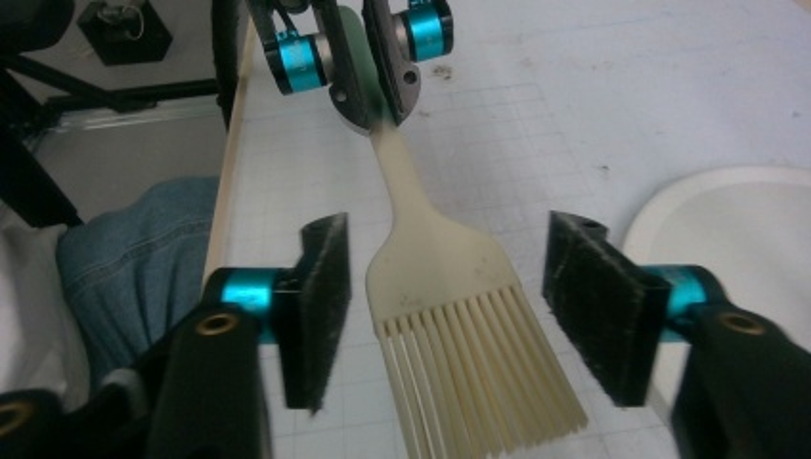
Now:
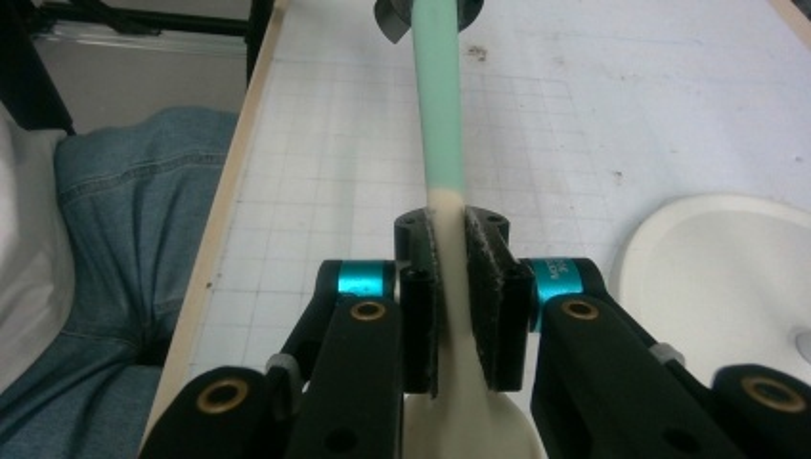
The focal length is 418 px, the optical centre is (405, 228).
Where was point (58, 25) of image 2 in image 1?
[64, 117]
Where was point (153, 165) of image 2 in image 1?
[149, 243]
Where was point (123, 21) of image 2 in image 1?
[121, 101]
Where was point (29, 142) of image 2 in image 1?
[30, 245]
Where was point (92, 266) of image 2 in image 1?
[105, 353]
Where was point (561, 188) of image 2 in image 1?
[546, 194]
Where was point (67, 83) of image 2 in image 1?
[79, 169]
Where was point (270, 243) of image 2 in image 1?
hidden
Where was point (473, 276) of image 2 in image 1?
moved
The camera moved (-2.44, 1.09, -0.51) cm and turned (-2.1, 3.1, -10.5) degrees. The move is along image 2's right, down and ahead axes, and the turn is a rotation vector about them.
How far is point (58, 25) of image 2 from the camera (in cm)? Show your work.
In image 1: (64, 117)
Lens distortion: small
Without the rotation = (64, 117) rotated by (2.1, -3.1, 10.5) degrees = (49, 28)
Parallax in x = 49 - 58 = -9 px, too small to triangulate
Depth ≈ 129.1 cm
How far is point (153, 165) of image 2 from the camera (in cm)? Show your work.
In image 1: (149, 243)
Lens distortion: small
Without the rotation = (149, 243) rotated by (2.1, -3.1, 10.5) degrees = (120, 177)
Parallax in x = 120 - 153 = -33 px
Pixels from centre = 120 - 405 = -285 px
Depth = (focal length × move right - pixels from centre × move ahead) / parallax = (418 × (-2.44) - (-285) × (-0.51)) / (-33) = (-1019.92 - 145.35) / (-33) = -1165.27 / (-33) = 35.3 cm
